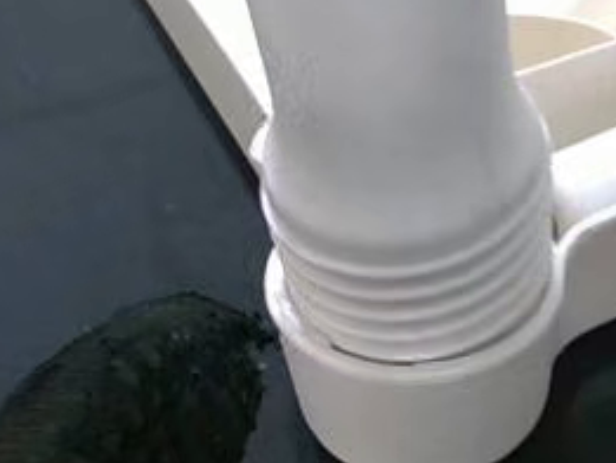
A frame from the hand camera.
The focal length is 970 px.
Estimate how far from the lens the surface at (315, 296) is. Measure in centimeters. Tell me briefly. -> The camera is 15.8 centimetres from the surface at (315, 296).
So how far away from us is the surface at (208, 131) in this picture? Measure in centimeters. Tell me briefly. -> Estimated at 29.2 centimetres.
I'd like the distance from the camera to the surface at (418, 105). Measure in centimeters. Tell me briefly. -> 12.9 centimetres, roughly.
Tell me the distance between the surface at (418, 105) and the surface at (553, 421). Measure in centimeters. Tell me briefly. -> About 9.2 centimetres.
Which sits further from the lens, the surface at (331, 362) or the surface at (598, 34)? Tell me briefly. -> The surface at (598, 34) is deeper.
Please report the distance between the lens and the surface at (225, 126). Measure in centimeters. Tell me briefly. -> Close to 29.3 centimetres.
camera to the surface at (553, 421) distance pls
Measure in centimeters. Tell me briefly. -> 19.3 centimetres, roughly.
